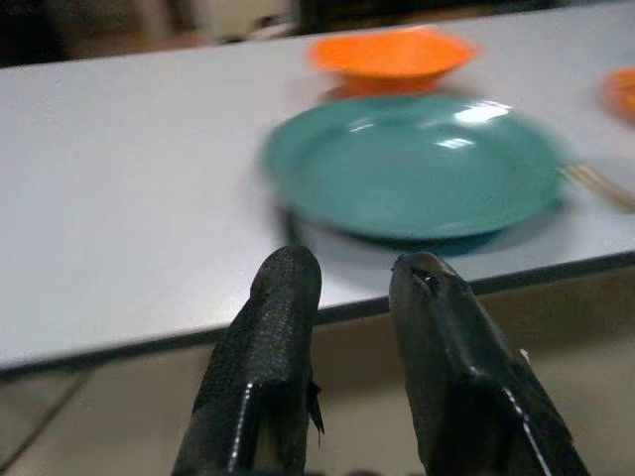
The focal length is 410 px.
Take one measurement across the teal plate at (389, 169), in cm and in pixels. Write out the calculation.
Actual size ≈ 22.0 cm
Endpoints: (263, 174), (563, 163)
Size in the image = √((563 - 263)² + (174 - 163)²) = 300 px
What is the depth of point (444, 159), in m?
0.347
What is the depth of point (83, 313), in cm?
25.1
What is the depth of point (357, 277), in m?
0.252
